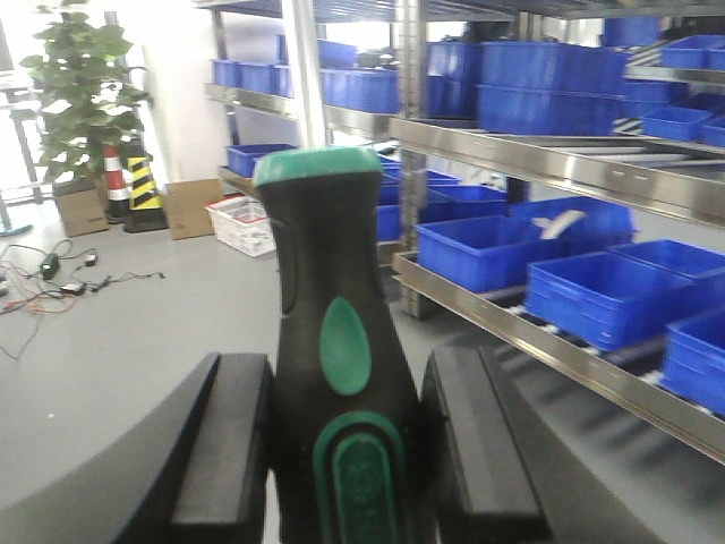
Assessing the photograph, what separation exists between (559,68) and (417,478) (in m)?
1.984

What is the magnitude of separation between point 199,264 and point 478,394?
3114 millimetres

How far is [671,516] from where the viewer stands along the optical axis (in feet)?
4.736

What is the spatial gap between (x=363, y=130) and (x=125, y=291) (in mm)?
1534

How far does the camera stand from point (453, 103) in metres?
2.339

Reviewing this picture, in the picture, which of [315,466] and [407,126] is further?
[407,126]

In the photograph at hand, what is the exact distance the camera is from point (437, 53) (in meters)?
2.361

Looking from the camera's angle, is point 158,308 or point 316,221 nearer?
point 316,221

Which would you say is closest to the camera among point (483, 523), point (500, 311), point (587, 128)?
point (483, 523)

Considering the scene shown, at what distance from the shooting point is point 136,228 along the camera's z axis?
3.615m

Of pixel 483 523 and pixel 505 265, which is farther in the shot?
pixel 505 265

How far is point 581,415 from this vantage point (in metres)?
1.816

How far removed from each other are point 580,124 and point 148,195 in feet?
8.696

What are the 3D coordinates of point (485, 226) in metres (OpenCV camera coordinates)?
(0.540, -0.089, 2.260)

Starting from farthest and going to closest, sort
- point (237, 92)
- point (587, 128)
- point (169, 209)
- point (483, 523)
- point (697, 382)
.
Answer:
point (169, 209) → point (237, 92) → point (587, 128) → point (697, 382) → point (483, 523)

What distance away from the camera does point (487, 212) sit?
2.550 metres

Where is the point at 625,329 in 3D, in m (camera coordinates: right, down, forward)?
(0.764, 0.226, 1.574)

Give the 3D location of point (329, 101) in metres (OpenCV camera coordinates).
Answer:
(-0.092, -0.599, 2.284)

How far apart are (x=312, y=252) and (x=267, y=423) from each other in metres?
0.033

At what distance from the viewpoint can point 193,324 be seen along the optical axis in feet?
8.147

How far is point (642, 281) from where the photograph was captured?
186.5 centimetres

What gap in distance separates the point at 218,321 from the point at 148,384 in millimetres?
472

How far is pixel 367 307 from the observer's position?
0.355 feet
